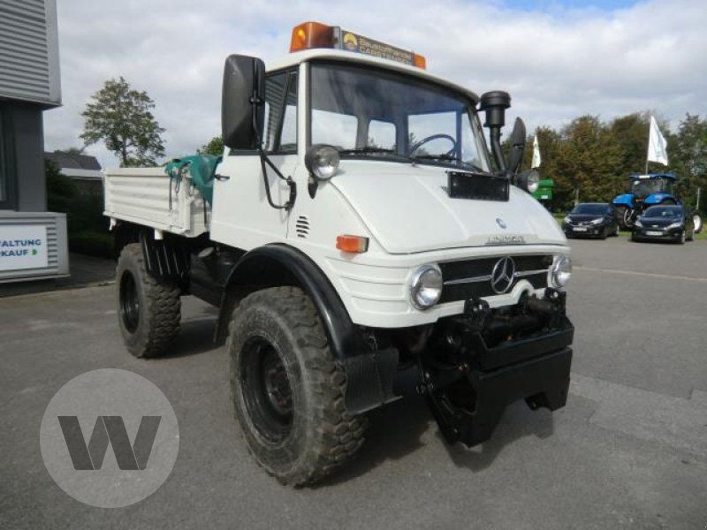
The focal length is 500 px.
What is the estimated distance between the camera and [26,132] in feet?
27.7

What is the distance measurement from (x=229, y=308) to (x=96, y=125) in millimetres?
35995

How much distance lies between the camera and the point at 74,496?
2672mm

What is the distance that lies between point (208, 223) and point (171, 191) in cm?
43

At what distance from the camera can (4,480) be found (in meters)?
2.79

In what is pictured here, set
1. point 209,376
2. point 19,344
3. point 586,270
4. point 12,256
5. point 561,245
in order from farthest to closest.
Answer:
point 586,270 → point 12,256 → point 19,344 → point 209,376 → point 561,245

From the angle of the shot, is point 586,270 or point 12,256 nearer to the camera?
point 12,256

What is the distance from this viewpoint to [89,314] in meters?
6.78

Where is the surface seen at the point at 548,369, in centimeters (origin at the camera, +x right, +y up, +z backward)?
(110, -59, -283)

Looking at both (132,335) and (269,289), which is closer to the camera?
(269,289)

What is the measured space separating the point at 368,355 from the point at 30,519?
6.05 ft

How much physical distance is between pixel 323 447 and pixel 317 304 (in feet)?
2.34

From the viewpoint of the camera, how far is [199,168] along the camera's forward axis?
3939mm

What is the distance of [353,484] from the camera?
2.81m

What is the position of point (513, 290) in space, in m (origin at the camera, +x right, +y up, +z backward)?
(0.94, -0.15, -2.95)

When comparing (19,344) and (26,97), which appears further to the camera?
(26,97)

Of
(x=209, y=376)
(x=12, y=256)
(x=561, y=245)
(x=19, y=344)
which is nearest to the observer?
(x=561, y=245)

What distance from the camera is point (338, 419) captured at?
97.4 inches

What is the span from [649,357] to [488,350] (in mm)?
3638

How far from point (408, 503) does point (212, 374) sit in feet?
7.97

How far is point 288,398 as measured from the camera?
2908 mm

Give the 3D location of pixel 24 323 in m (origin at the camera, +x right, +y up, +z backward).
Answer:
(-4.12, -0.74, -6.28)

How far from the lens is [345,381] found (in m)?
2.45
